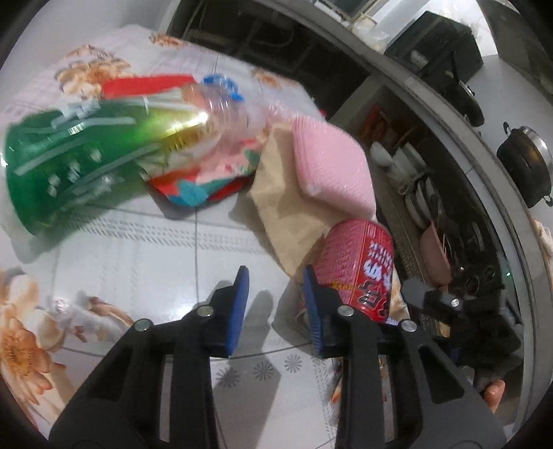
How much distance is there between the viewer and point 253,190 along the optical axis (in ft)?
0.511

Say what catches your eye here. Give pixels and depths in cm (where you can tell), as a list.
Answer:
- red can (355,269): 12.5 cm
- table (214,241): 14.9 cm
- green-labelled plastic bottle (80,162)
- red packet (145,84): 17.8 cm
- crumpled multicoloured wrapper (204,183): 15.2 cm

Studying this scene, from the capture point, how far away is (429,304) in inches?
4.01

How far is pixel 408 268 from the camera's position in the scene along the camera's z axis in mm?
622

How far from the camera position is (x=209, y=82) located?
0.223 m

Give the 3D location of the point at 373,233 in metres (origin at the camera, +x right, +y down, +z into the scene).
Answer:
(0.073, 0.010, 0.151)

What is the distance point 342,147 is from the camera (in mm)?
183

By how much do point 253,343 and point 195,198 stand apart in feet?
0.350

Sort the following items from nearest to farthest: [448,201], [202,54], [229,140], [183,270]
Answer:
[183,270]
[229,140]
[202,54]
[448,201]

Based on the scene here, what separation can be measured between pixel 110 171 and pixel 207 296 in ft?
0.316

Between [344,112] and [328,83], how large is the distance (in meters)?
0.487

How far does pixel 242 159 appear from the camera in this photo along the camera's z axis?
200 mm

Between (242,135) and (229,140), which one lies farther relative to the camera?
(242,135)

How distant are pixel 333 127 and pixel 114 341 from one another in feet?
0.789

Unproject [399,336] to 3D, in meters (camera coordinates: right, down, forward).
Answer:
(0.047, 0.045, 0.063)

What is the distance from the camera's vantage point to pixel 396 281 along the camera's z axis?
0.819 ft

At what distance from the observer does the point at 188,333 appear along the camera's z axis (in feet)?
0.210

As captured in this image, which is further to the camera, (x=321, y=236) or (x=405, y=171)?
(x=405, y=171)
